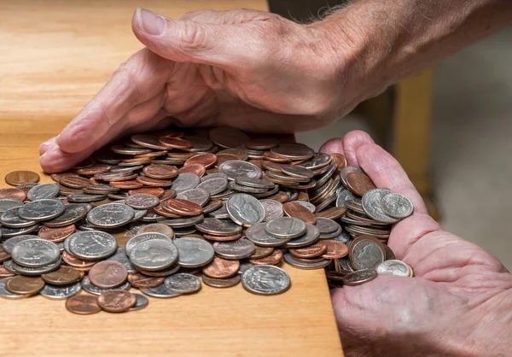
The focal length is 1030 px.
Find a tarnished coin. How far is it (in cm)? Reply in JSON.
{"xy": [265, 280], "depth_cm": 52.0}
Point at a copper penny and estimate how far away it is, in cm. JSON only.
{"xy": [116, 301], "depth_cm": 50.0}
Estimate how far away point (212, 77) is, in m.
0.662
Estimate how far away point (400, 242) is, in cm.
59.4
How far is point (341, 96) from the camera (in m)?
0.692
